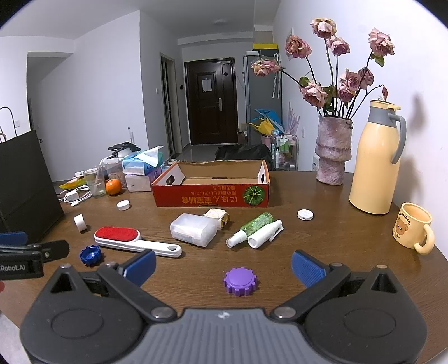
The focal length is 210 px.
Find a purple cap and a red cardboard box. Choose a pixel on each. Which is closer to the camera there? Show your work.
Purple cap: pixel (240, 280), depth ≈ 31.4 cm
Red cardboard box: pixel (211, 196), depth ≈ 55.4 cm
Depths: 31.4 < 55.4
Closer: purple cap
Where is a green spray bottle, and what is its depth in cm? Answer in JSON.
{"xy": [252, 227], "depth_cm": 42.7}
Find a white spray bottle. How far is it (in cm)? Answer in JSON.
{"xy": [265, 237], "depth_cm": 40.8}
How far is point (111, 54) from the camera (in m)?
2.149
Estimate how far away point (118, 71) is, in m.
2.281
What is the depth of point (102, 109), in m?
2.531
